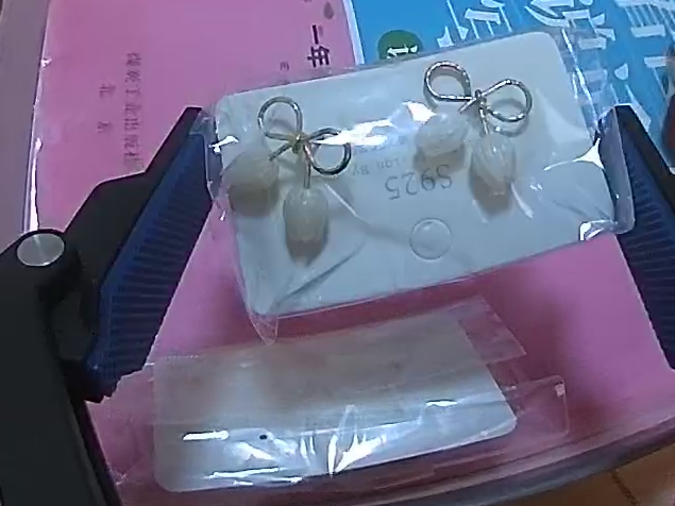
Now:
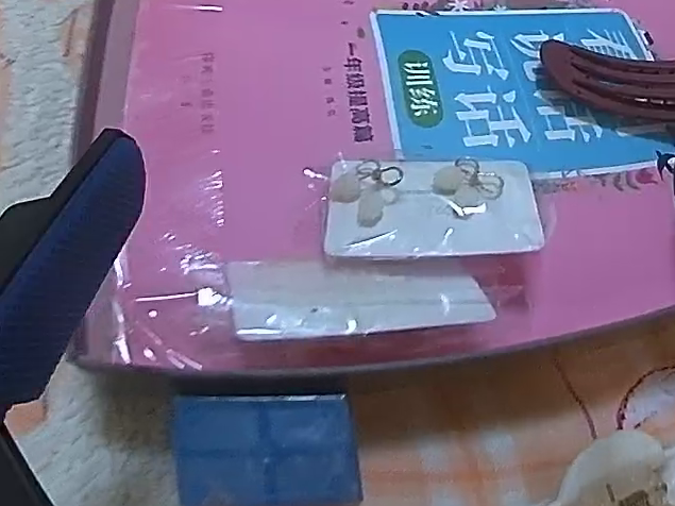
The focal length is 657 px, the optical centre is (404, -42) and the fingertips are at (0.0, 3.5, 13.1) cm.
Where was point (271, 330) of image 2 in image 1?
[207, 473]
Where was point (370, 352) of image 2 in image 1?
[343, 494]
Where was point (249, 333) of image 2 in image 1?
[178, 481]
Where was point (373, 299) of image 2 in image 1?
[345, 415]
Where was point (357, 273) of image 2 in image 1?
[324, 377]
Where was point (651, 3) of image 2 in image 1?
out of view
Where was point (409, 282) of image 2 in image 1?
[397, 389]
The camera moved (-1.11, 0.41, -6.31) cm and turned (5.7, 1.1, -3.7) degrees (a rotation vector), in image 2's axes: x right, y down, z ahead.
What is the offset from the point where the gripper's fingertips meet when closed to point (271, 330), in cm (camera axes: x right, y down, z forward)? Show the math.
Same point in image 1: (207, 473)
Lens distortion: too large to triangulate
Estimated depth ≈ 14.1 cm
Right of the camera ≈ -3.3 cm
Down from the camera ≈ 9.2 cm
From the fingertips = (right, down, depth) - fingertips = (-3.3, 9.2, 14.1) - (0.0, 3.5, 13.1) = (-3.3, 5.7, 1.0) cm
Would the fingertips close on that exact spot? no
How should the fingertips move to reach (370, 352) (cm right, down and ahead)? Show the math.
Same point in image 1: (343, 494)
Lens distortion: too large to triangulate
Estimated depth ≈ 14.1 cm
Right of the camera ≈ -0.8 cm
Down from the camera ≈ 9.7 cm
From the fingertips = (right, down, depth) - fingertips = (-0.8, 9.7, 14.1) - (0.0, 3.5, 13.1) = (-0.8, 6.2, 1.0) cm
Would the fingertips close on that exact spot? no
